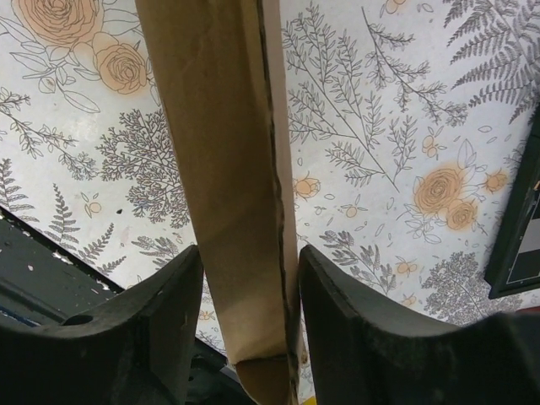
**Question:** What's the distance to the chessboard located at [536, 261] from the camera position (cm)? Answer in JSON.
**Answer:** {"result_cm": 34}

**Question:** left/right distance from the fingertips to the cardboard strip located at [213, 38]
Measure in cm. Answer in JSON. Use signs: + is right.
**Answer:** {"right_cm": -1}

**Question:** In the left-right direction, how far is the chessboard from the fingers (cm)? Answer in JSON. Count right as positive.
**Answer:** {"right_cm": 27}

